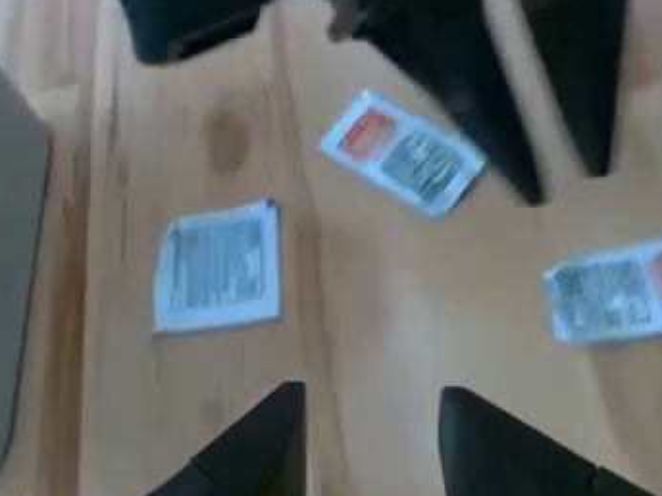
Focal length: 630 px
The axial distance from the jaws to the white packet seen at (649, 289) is 9.7 cm.
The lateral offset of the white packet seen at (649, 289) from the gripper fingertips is 9.5 cm to the right.
